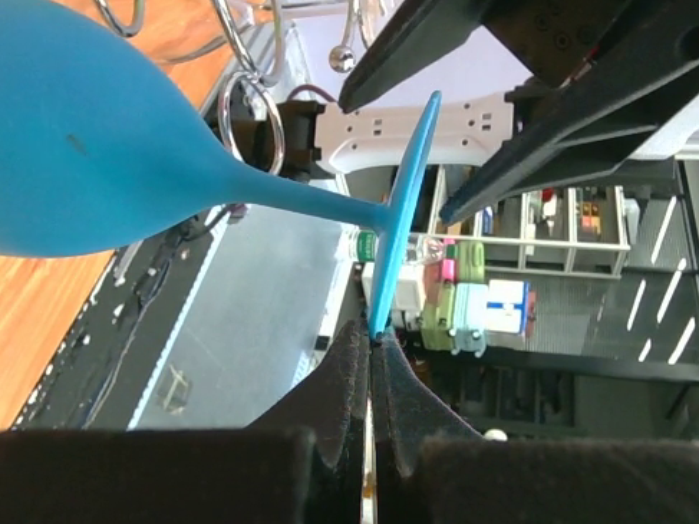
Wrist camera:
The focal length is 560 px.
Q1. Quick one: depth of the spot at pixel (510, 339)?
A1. I'd estimate 432.1 centimeters.

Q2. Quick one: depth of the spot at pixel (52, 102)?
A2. I'd estimate 14.0 centimeters.

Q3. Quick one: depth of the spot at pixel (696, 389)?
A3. I'd estimate 416.1 centimeters.

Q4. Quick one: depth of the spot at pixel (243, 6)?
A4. I'd estimate 69.2 centimeters.

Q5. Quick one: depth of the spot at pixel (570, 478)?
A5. I'd estimate 3.2 centimeters.

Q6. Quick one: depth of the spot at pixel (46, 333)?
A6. I'd estimate 44.0 centimeters.

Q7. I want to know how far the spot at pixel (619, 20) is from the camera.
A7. Approximately 17.6 centimeters.

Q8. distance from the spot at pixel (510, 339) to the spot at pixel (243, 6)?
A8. ~399.0 centimeters

